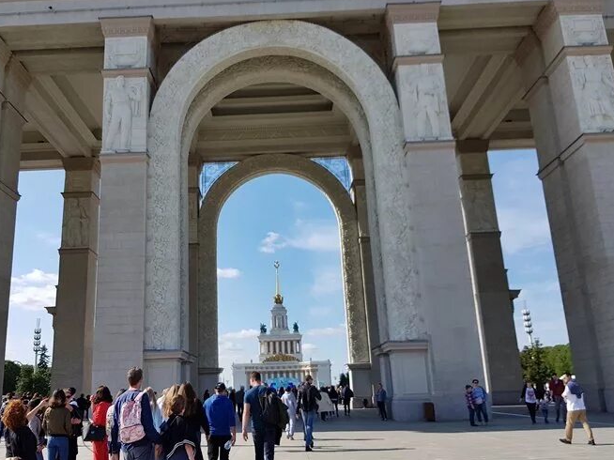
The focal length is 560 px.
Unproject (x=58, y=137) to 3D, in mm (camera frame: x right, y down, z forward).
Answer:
(-12327, -4586, 27243)

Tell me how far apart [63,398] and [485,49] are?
20.5m

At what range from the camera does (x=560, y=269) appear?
20361 mm

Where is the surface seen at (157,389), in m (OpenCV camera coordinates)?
(-4.55, 4.83, 16.71)

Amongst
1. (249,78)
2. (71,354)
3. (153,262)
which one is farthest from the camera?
(71,354)

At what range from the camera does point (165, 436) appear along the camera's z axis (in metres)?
5.39

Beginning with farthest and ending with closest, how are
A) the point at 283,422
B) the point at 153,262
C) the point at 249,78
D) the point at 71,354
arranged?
the point at 71,354
the point at 249,78
the point at 153,262
the point at 283,422

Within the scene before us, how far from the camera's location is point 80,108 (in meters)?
26.5

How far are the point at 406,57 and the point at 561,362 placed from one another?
58064 millimetres

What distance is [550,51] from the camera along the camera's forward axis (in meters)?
20.3

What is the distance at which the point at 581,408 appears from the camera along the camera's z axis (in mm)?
10800

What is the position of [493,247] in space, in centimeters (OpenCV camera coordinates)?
(939, 88, 2836)

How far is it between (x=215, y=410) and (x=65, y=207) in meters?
23.6

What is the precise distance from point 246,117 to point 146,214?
11.9m

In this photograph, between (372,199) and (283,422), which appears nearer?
(283,422)

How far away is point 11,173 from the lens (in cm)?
2064

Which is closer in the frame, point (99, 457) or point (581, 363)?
point (99, 457)

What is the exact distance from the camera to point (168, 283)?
17812mm

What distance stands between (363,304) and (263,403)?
21.3 meters

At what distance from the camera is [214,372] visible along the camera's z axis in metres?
27.0

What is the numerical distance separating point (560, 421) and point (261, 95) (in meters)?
19.0

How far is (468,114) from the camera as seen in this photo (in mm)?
28226
